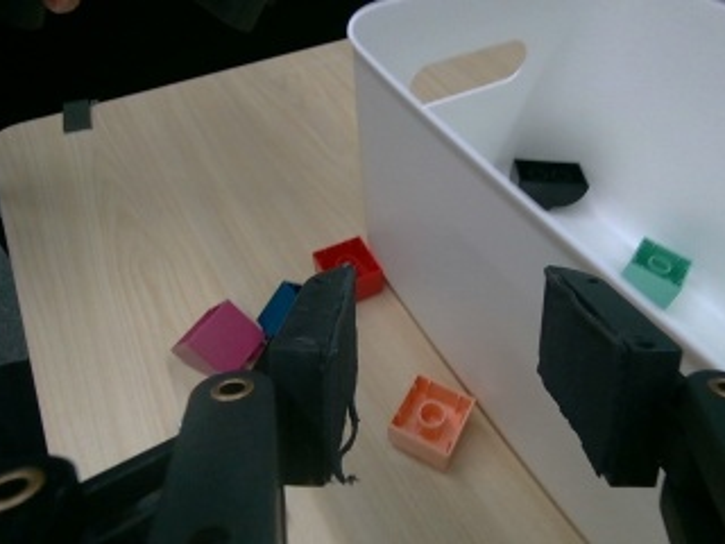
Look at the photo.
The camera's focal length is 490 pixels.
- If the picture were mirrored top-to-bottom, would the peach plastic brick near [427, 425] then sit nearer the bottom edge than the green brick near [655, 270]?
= no
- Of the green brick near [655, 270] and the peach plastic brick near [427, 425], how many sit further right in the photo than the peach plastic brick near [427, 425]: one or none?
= one
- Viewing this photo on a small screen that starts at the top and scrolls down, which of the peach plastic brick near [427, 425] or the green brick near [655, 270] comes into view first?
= the green brick
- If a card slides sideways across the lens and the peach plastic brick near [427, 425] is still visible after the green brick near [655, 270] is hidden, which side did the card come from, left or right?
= right
